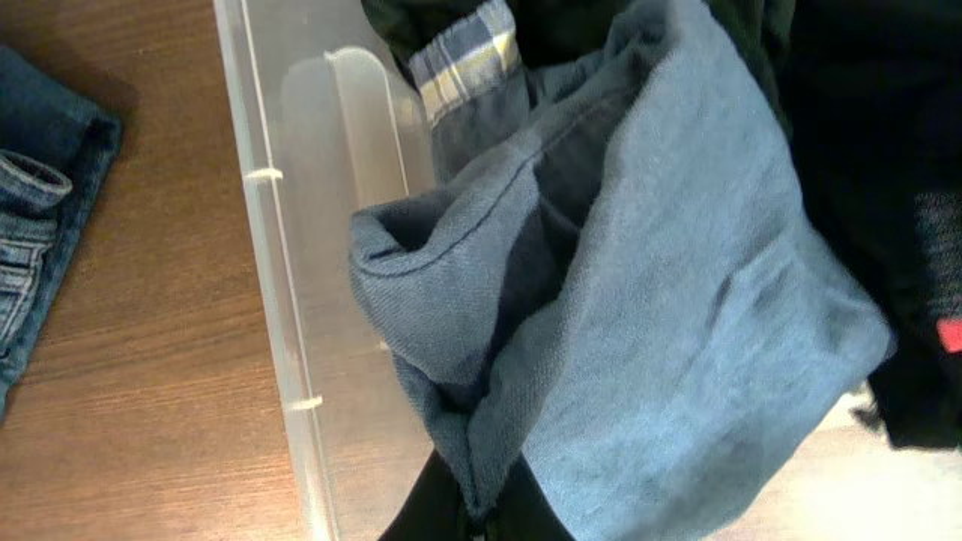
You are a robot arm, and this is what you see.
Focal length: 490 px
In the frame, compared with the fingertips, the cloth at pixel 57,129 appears higher.
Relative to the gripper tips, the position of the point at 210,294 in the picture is higher.
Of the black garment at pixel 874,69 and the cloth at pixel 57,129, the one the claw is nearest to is the black garment.
